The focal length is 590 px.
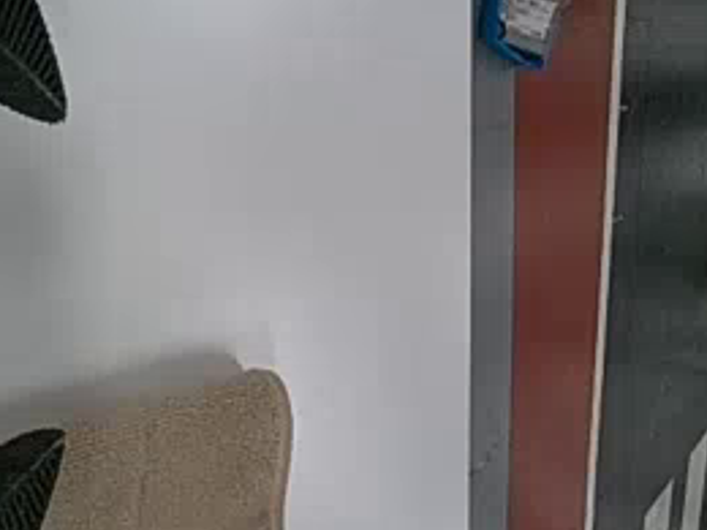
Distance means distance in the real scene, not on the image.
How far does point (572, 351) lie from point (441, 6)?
8.460 feet

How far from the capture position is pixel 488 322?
2149 millimetres

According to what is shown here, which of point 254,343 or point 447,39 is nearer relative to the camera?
point 254,343

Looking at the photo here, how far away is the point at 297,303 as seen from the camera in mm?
348

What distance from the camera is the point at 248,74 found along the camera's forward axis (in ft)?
0.993

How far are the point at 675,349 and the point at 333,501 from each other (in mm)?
4182

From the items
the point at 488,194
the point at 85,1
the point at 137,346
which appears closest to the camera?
the point at 85,1

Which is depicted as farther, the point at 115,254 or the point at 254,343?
the point at 254,343

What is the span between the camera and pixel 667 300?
3726 millimetres

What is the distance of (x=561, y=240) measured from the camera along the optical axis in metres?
2.526

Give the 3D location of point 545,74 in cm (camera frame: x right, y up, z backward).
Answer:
(70.1, 70.5, -225.2)

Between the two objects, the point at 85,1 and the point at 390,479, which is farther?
the point at 390,479

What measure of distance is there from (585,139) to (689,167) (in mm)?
1534

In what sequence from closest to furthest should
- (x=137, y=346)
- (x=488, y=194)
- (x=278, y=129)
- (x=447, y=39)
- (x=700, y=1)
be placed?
(x=137, y=346) < (x=278, y=129) < (x=447, y=39) < (x=488, y=194) < (x=700, y=1)

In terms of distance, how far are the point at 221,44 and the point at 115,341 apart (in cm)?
15.4

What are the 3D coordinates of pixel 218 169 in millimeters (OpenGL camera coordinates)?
(-69, 49, -297)

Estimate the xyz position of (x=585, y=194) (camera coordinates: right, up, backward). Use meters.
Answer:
(0.999, 0.307, -2.652)

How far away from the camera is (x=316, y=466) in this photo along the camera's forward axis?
1.243ft

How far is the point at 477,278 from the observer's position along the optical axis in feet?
6.765

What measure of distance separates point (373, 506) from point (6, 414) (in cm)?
27.4

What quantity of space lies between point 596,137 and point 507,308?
96.9cm

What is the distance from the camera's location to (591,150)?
2645 millimetres

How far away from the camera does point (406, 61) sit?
0.390m
